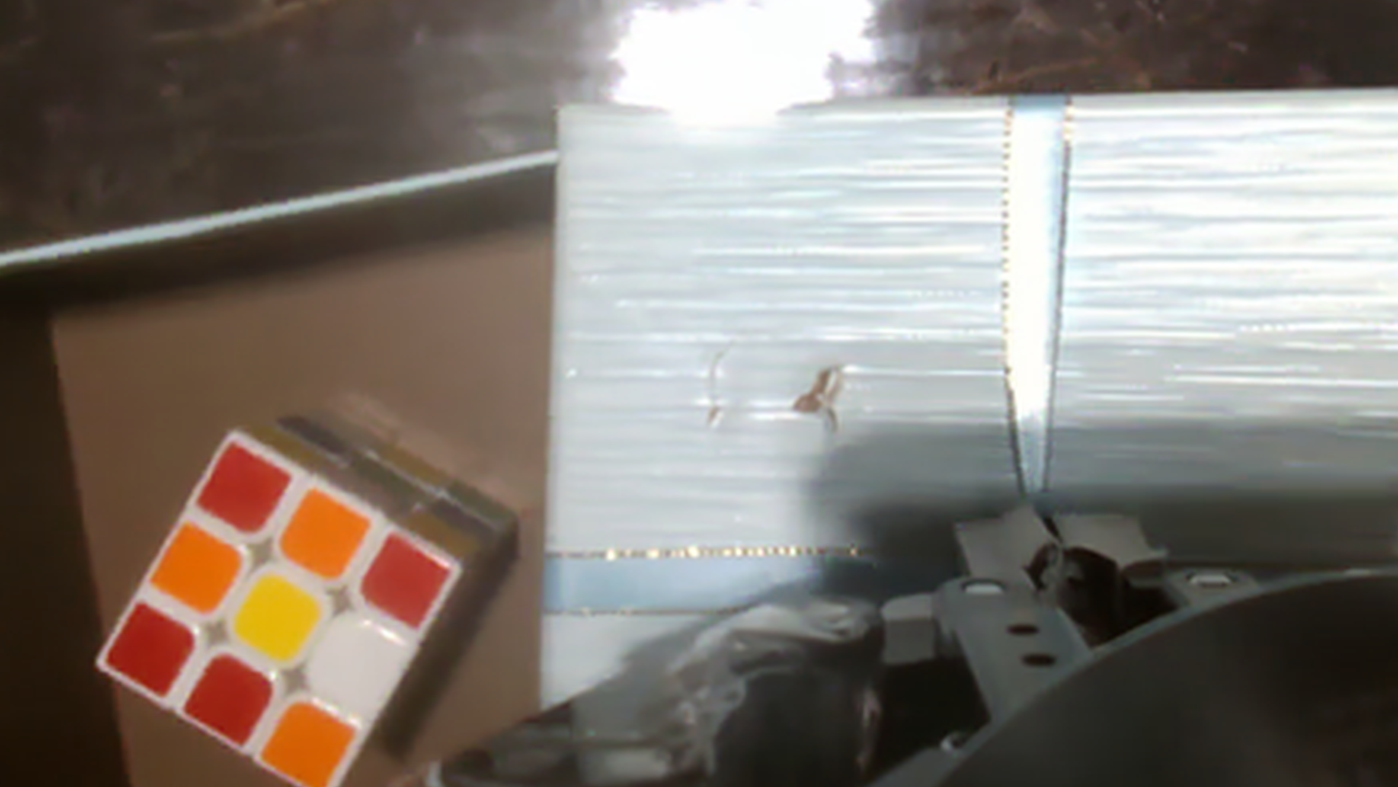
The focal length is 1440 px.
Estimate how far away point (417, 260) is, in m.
0.35
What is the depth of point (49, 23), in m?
0.35
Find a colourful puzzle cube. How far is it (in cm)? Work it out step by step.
Position in the image: (331, 545)
Opposite edges: (179, 515), (421, 659)
Apparent span = sqrt((421 - 179)^2 + (659 - 515)^2) = 282 px
Physical span ≈ 5.7 cm
Distance from the camera = focal length * physical span / apparent span = 1440 * 5.7 / 282 = 29.1 cm
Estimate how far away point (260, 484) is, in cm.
29.2
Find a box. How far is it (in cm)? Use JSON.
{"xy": [65, 363], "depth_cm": 34.9}
